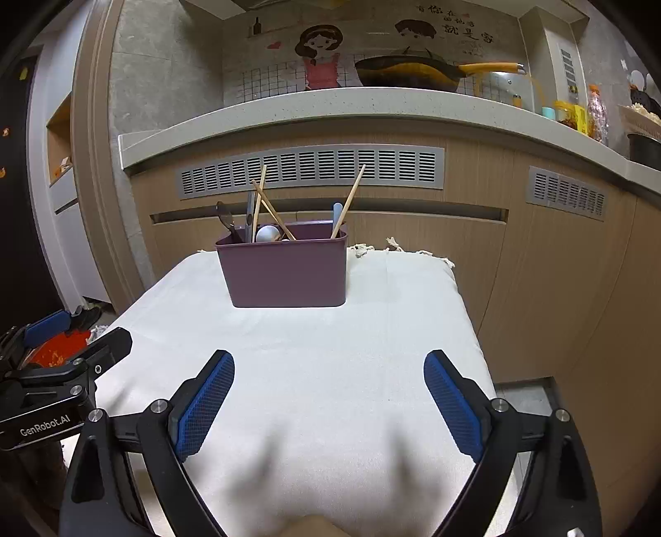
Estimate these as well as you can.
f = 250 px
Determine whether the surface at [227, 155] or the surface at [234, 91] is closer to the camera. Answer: The surface at [227, 155].
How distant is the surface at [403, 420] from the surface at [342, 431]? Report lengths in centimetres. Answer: About 5.8 cm.
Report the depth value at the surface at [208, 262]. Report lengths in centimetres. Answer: About 53.3 cm.
